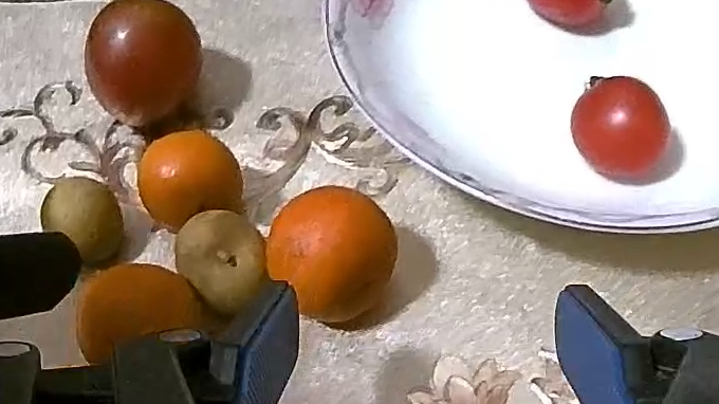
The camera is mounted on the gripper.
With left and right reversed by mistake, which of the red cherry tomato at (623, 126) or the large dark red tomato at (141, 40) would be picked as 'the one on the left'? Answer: the red cherry tomato
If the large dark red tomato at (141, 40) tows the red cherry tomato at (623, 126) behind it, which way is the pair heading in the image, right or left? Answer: left
